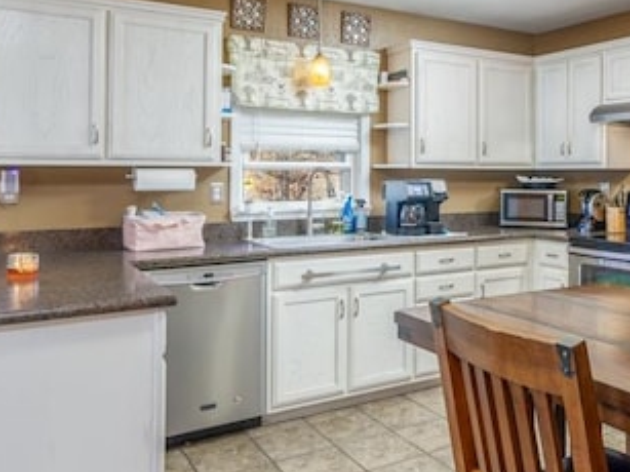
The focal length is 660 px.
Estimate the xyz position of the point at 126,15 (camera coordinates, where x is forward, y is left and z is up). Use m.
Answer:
(3.38, 0.91, 1.10)

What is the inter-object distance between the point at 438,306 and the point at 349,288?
2343mm

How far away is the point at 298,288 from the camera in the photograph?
11.6 ft

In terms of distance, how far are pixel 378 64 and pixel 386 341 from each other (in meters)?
1.80

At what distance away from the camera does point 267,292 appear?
137 inches

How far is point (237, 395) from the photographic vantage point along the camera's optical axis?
3.44 m

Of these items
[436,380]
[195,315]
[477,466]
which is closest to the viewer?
[477,466]

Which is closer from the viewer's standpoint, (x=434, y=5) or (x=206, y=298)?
(x=206, y=298)

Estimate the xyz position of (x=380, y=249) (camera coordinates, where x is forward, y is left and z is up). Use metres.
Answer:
(3.73, -0.38, -0.07)

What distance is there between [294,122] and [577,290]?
94.4 inches

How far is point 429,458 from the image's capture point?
3.05 metres

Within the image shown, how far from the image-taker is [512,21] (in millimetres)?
4522

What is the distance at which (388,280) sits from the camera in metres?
3.78

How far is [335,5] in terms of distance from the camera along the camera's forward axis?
4.18m

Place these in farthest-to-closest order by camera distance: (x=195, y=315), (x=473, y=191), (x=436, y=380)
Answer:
(x=473, y=191), (x=436, y=380), (x=195, y=315)

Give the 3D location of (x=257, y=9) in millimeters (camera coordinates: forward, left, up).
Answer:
(3982, 336, 1371)

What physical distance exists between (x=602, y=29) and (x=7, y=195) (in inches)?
149

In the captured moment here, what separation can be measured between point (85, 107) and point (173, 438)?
1617 millimetres

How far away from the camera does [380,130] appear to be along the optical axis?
14.5ft

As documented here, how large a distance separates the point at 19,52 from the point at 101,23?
1.24 feet

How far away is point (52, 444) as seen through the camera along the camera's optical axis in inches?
88.2

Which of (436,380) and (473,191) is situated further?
(473,191)

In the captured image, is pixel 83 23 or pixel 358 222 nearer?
pixel 83 23
